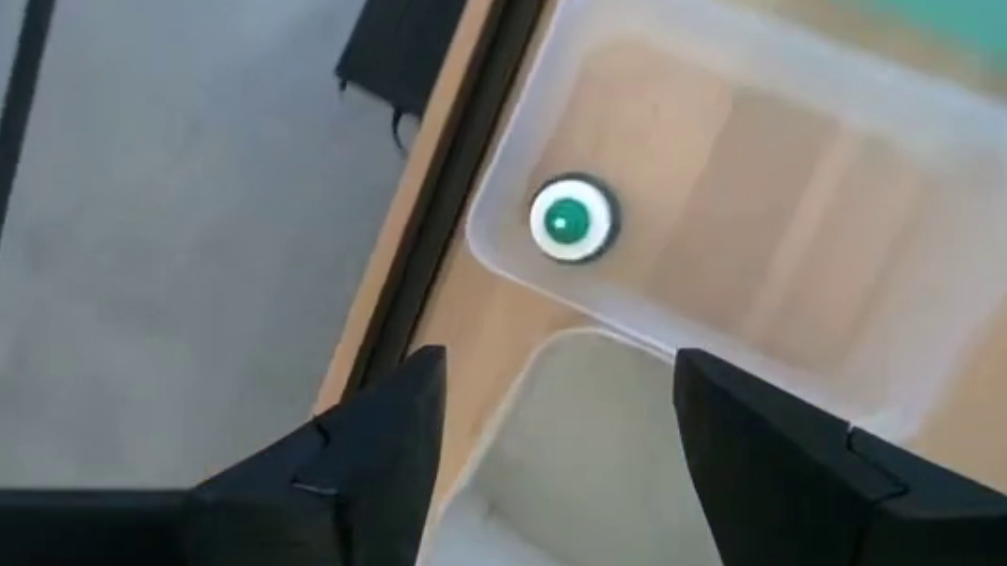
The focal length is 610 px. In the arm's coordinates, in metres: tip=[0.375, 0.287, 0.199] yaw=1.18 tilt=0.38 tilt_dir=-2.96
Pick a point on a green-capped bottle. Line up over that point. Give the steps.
Green-capped bottle: pixel (571, 220)
Going straight down, the gripper lands at: (608, 293)
Offset right in the picture ≈ -0.008 m
Offset up in the picture ≈ 0.031 m
Picture right, in the arm's axes = (cos(yaw), sin(yaw)) = (cos(1.18), sin(1.18)) = (0.381, 0.925)
Picture up, in the arm's axes = (-sin(yaw), cos(yaw)) = (-0.925, 0.381)
Move = offset right * picture right + offset up * picture up = -0.008 * (0.381, 0.925) + 0.031 * (-0.925, 0.381) = (-0.032, 0.004) m
New position = tip + move = (0.375, 0.287) + (-0.032, 0.004) = (0.343, 0.291) m
Length of the move = sqrt((-0.032)^2 + 0.004^2) = 0.032 m
Lined up before moving (within 0.02 m)? 0.032 >= 0.02, so no
